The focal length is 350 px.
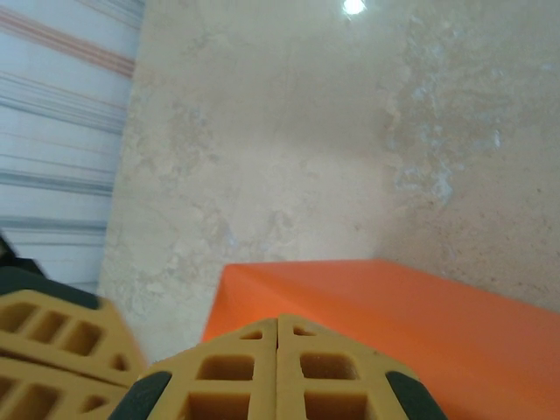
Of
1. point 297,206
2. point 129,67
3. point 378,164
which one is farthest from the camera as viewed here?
point 129,67

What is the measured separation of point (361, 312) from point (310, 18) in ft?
0.982

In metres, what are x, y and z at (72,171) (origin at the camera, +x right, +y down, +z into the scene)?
(-0.353, -0.062, 0.586)

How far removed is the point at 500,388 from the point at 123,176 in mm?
591

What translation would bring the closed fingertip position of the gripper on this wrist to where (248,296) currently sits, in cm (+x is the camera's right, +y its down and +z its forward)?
(-1.3, 0.2, 4.5)

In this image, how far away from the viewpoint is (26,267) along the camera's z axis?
15.7 centimetres

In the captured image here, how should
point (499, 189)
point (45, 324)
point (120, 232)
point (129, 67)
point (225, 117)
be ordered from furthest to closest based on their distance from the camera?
point (129, 67) > point (120, 232) > point (225, 117) > point (499, 189) > point (45, 324)

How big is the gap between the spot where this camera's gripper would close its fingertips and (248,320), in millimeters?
46

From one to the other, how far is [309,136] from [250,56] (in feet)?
0.443

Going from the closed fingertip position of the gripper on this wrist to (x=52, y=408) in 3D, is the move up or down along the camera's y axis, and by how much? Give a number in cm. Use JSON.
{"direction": "down", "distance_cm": 2.4}

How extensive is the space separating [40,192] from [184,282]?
1.064 ft

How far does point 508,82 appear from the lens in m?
0.213

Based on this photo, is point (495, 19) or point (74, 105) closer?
point (495, 19)

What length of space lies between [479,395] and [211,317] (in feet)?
0.337

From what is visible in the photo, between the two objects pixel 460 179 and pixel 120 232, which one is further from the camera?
pixel 120 232

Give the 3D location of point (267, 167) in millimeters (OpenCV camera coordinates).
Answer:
(-11, -41, 349)

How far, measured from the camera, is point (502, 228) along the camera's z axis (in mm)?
208

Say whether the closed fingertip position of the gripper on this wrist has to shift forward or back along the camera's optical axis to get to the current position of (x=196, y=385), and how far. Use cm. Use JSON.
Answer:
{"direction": "back", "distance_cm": 3.4}

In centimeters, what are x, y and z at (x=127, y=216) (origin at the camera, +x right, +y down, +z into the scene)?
(-24.3, 1.4, 55.5)

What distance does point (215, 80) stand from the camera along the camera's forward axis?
1.388ft

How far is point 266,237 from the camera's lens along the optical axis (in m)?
0.341

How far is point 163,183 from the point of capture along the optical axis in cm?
48.7

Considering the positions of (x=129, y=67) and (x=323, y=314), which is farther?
(x=129, y=67)

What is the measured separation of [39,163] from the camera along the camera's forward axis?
552mm

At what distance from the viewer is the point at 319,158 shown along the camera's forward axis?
0.306 m

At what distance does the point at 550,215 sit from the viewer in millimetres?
193

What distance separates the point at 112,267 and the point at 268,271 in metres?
0.514
